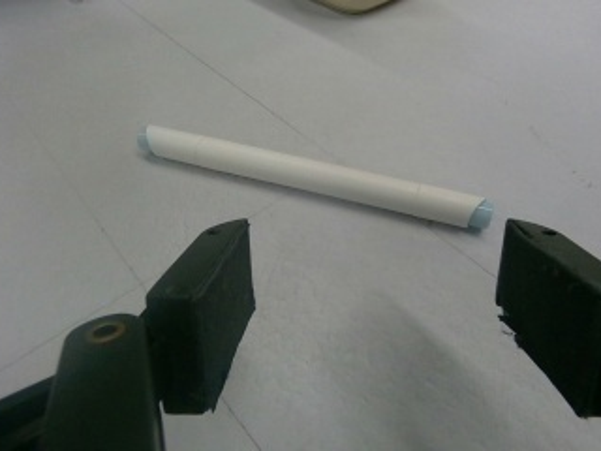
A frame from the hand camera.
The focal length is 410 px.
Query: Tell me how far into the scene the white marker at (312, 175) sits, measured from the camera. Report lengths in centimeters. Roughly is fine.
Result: 16 cm
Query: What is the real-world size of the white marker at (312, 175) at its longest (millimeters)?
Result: 146 mm
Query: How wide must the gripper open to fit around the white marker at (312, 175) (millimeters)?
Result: 12 mm
